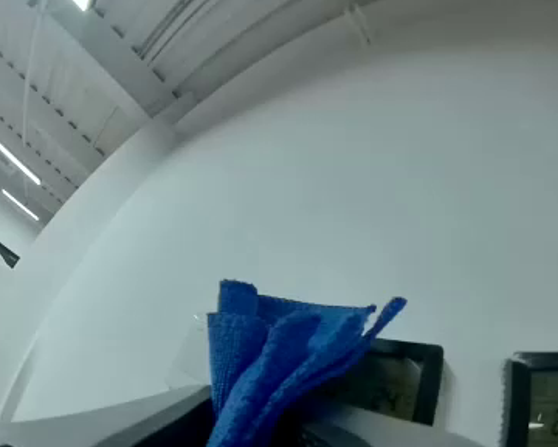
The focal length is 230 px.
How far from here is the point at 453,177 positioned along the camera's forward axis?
17.5 centimetres

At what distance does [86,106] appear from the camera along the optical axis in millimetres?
2083

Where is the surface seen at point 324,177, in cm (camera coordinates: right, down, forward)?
(5.1, -5.2, 26.9)

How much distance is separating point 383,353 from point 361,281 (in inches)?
2.20

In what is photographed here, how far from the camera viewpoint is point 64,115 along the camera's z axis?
2.227 meters

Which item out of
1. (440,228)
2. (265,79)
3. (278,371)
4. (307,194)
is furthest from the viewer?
(265,79)

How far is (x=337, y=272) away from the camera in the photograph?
0.170m

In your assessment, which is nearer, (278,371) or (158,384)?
(278,371)

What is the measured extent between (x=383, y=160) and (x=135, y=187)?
1440 millimetres

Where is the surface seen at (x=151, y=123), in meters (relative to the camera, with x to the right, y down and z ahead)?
(-0.841, -0.716, 1.447)

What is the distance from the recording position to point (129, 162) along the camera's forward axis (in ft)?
4.240

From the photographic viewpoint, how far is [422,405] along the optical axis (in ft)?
0.253

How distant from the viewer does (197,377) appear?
150 millimetres

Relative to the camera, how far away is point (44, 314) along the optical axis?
29.79 inches

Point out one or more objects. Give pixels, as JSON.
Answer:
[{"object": "cloth", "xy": [270, 354]}]

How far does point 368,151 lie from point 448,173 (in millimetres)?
99

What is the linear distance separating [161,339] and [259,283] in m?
0.134

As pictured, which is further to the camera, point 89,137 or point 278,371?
point 89,137
